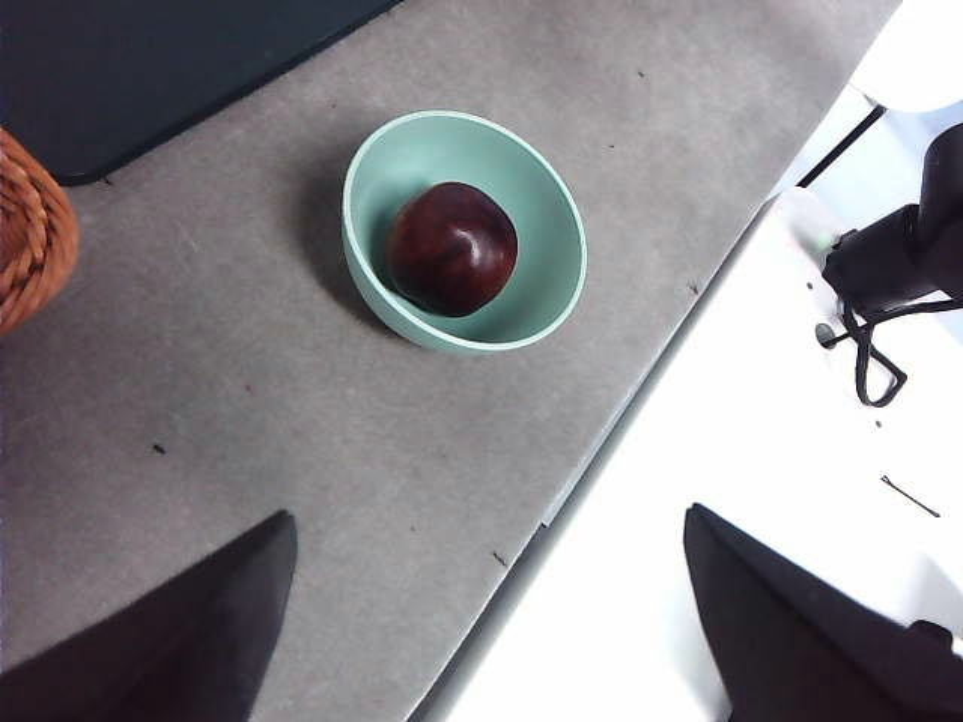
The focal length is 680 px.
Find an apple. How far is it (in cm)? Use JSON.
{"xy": [453, 241], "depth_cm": 30.4}
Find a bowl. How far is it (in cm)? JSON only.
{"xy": [423, 149], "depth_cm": 33.9}
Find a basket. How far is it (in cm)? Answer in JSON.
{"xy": [38, 221], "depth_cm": 22.9}
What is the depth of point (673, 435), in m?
0.396
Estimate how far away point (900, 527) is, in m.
0.454
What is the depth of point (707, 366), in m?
0.423
